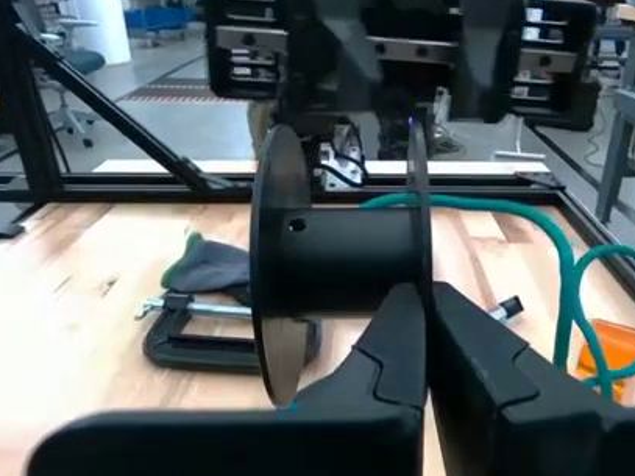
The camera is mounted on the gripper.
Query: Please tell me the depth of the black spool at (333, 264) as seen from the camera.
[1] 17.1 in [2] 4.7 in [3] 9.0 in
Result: [2] 4.7 in
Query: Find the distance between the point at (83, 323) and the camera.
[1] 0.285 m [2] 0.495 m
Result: [2] 0.495 m
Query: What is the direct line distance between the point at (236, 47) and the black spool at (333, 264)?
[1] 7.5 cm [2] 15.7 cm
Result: [2] 15.7 cm
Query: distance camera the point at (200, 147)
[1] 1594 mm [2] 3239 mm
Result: [2] 3239 mm
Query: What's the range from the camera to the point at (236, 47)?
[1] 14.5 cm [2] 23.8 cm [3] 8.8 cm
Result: [2] 23.8 cm
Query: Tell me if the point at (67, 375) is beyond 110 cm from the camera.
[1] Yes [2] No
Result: [2] No
